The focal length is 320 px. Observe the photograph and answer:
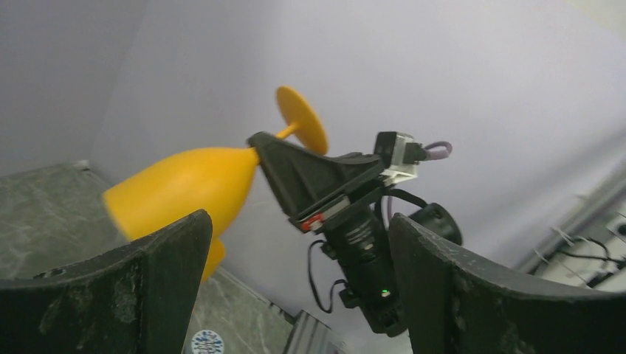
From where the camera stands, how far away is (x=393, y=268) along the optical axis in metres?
0.315

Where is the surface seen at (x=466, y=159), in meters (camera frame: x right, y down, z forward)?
(0.315, -0.040, 0.648)

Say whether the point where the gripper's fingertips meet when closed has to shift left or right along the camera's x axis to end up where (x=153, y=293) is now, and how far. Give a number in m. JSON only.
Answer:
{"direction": "left", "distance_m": 0.042}

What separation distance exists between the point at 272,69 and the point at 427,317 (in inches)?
26.03

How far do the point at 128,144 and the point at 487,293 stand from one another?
2.984 ft

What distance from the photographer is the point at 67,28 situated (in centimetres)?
58.7

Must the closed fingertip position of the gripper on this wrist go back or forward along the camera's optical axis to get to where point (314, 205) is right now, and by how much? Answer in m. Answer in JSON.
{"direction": "forward", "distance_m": 0.127}

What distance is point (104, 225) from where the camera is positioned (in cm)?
70.3

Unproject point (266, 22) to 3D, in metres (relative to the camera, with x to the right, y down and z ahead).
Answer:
(-0.096, -0.328, 0.663)

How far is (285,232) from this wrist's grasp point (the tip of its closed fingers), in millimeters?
649

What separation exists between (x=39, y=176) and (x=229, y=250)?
1.513ft

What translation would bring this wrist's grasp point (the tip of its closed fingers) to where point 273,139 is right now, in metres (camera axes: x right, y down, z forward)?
(-0.027, -0.052, 0.125)

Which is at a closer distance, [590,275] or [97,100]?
[590,275]

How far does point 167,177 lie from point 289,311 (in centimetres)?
69.9

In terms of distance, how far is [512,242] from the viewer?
671mm

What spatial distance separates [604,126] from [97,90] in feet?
3.472

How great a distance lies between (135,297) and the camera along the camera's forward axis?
0.085 m

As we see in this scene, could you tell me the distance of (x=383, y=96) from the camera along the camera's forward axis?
25.66 inches

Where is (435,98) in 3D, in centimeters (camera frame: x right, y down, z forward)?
(24.7, -16.1, 63.2)

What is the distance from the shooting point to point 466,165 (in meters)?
0.651

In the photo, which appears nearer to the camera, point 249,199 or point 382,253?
point 382,253

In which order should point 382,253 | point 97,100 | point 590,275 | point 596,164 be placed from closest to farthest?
point 382,253, point 590,275, point 596,164, point 97,100

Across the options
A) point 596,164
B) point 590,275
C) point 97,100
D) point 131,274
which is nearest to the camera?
point 131,274

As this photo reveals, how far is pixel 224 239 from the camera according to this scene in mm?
828

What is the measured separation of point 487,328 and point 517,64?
0.673m

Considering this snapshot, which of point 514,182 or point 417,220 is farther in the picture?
point 514,182

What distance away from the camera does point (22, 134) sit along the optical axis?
2.108ft
